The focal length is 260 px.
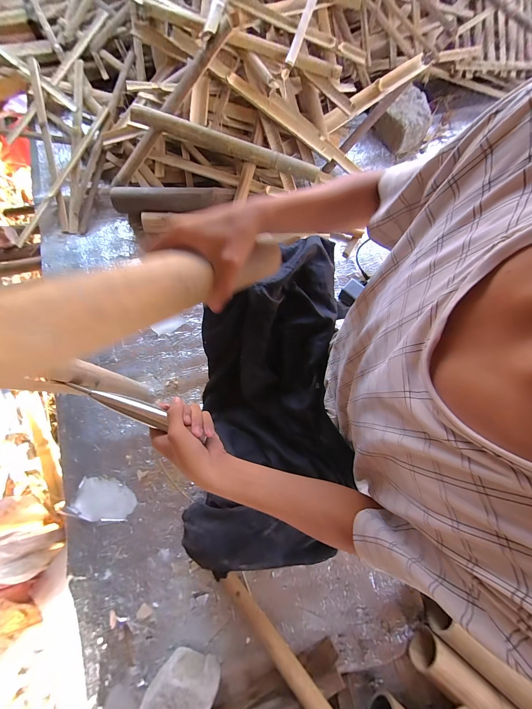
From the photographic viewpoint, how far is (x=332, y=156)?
0.741 m

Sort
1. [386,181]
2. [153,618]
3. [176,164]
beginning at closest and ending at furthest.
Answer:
[386,181] → [153,618] → [176,164]

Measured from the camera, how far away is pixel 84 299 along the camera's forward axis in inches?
8.10

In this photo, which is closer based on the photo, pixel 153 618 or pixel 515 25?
pixel 153 618

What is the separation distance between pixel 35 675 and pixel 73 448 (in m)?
1.137

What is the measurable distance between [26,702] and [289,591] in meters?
1.434

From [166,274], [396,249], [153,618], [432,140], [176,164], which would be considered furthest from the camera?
[432,140]

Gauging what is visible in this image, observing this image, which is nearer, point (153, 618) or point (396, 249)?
point (396, 249)

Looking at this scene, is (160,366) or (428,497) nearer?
(428,497)

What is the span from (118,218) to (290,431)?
859 millimetres

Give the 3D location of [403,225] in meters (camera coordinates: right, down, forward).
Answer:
(0.187, -0.175, 0.348)

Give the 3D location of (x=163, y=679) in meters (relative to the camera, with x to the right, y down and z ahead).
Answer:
(-0.217, 0.686, 0.540)

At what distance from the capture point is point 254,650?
596 millimetres

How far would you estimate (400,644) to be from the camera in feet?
1.913

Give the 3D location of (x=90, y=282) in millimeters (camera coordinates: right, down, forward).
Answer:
(-149, -61, 217)

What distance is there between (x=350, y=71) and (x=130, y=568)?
1608mm

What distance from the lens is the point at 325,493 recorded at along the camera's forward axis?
1.250ft

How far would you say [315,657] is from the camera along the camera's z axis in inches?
23.05

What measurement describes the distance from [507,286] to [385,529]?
0.944 feet

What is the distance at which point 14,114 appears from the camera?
1.222m

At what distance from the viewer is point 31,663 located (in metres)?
1.013

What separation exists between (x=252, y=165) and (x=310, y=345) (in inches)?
21.87

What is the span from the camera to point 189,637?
611 millimetres
